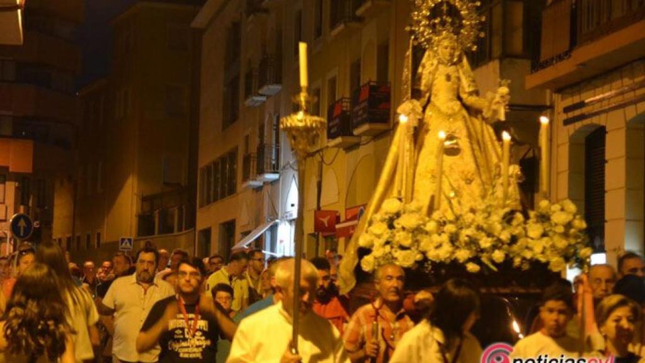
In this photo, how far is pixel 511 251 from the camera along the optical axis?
9.93m

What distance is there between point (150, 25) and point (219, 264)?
44142mm

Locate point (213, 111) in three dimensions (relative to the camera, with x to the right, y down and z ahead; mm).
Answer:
(-4085, -2601, 51000)

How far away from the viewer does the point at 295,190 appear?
121 ft

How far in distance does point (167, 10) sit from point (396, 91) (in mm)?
35649

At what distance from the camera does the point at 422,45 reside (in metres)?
11.6

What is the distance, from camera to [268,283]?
1198 centimetres

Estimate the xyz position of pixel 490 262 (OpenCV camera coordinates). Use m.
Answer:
(1.22, 0.59, 9.90)

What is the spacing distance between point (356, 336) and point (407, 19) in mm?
19262

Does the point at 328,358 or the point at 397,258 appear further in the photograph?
the point at 397,258

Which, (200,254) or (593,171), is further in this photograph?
(200,254)

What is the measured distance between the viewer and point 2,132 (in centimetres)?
5153

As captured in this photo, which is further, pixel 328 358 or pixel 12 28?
pixel 12 28

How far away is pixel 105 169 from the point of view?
68.1 m

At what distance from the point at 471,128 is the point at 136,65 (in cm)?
5201

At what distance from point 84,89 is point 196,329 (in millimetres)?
67031

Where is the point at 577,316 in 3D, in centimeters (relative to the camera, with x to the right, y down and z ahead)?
(151, 79, 806)

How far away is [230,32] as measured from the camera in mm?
48000

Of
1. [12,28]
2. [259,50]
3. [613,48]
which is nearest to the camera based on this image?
[613,48]

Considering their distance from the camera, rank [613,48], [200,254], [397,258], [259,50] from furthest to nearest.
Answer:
1. [200,254]
2. [259,50]
3. [613,48]
4. [397,258]

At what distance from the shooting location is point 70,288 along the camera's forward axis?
29.4 ft

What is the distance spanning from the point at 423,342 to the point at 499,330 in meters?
1.92

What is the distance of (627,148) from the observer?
1886cm
